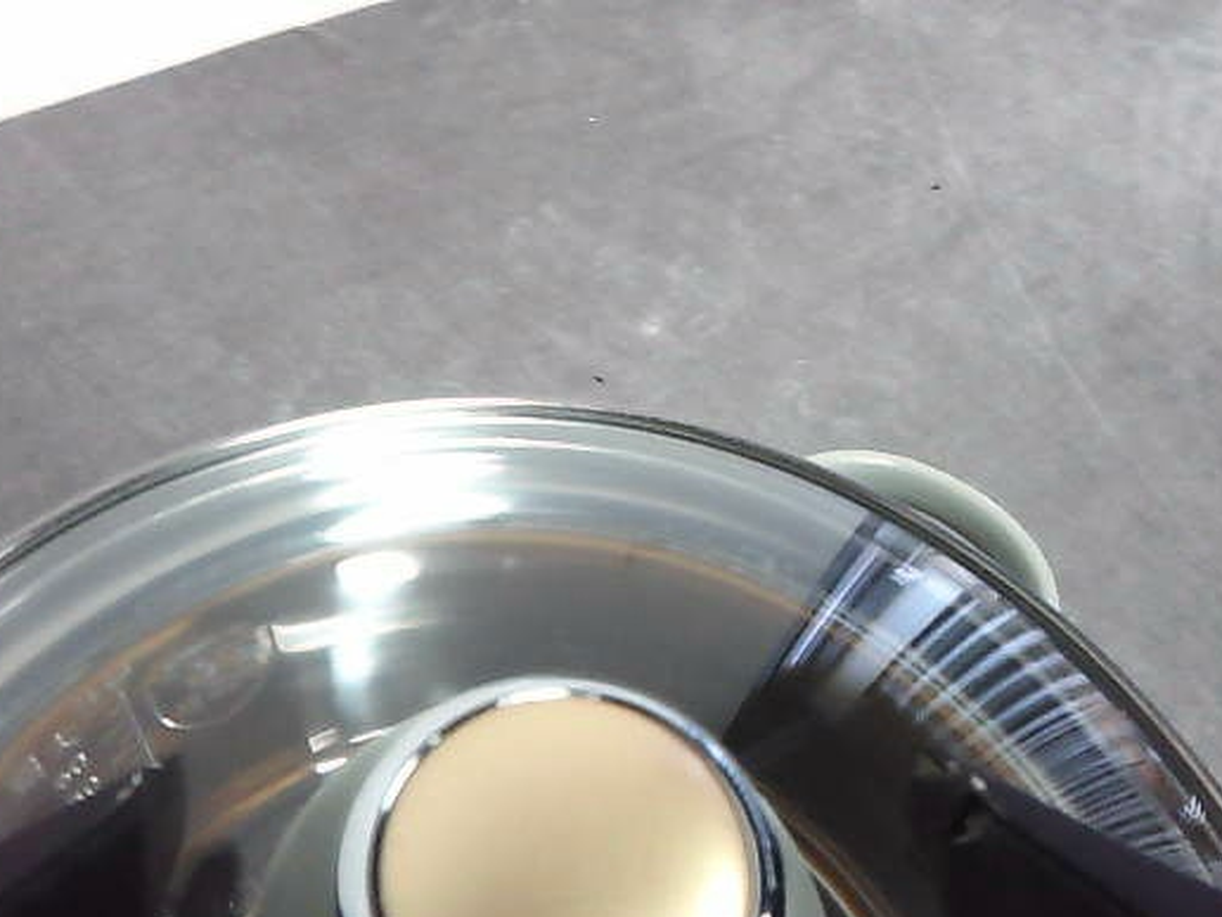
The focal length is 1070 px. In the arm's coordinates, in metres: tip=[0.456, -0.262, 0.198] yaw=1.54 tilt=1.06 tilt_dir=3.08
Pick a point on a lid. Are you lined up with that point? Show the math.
Lid: pixel (36, 794)
Where the gripper would land if lowered vertically: (549, 786)
Offset right in the picture ≈ -0.086 m
Offset up in the picture ≈ 0.025 m
Picture right, in the arm's axes = (cos(yaw), sin(yaw)) = (cos(1.54), sin(1.54)) = (0.031, 1.000)
Picture up, in the arm's axes = (-sin(yaw), cos(yaw)) = (-1.000, 0.031)
Move = offset right * picture right + offset up * picture up = -0.086 * (0.031, 1.000) + 0.025 * (-1.000, 0.031) = (-0.028, -0.085) m
Goal = tip + move = (0.456, -0.262) + (-0.028, -0.085) = (0.428, -0.347) m
Length of the move = sqrt((-0.028)^2 + (-0.085)^2) = 0.089 m
Lined up (within 0.02 m)? 0.089 >= 0.02, so no
